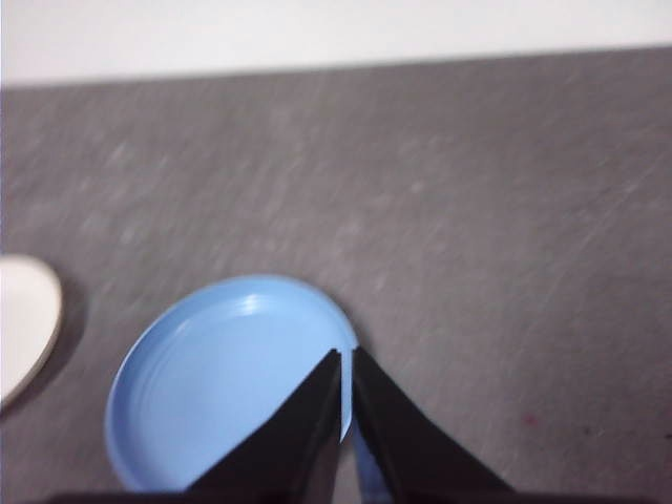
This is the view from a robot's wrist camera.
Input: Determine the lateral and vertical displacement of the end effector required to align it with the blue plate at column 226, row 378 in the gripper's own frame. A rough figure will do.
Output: 10 centimetres left; 17 centimetres down
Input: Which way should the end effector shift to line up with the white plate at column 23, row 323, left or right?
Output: Left
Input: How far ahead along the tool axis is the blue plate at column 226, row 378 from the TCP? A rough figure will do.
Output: 22 centimetres
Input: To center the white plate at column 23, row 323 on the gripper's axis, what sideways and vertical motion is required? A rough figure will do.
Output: 30 centimetres left; 16 centimetres down
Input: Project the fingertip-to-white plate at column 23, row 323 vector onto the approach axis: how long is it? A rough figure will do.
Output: 29 centimetres
